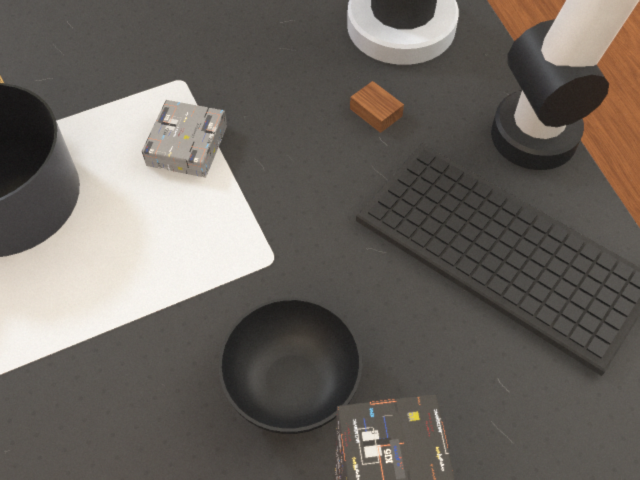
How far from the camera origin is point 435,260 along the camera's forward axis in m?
0.80

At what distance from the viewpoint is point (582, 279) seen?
31.15 inches

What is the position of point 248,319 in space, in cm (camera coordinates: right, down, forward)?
(-7.0, 7.7, 73.8)

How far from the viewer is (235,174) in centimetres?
88.4

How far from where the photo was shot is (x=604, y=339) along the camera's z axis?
752mm

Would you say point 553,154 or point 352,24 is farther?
point 352,24

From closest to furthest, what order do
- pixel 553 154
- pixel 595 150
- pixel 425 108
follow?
pixel 553 154 → pixel 425 108 → pixel 595 150

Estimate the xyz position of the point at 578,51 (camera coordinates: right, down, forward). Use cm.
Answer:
(25.8, -18.8, 75.6)

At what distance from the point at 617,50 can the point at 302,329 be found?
183.5cm

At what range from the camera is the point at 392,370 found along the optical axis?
2.474 feet

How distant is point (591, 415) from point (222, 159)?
0.49 m

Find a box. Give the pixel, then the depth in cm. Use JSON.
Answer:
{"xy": [185, 138], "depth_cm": 87.4}

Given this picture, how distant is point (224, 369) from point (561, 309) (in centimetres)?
34.5

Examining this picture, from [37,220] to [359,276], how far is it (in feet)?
1.14

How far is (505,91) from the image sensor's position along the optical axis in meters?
0.95

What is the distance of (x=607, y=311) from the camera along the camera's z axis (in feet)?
2.53

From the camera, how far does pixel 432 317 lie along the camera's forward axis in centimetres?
78.5

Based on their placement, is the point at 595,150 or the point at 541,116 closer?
the point at 541,116
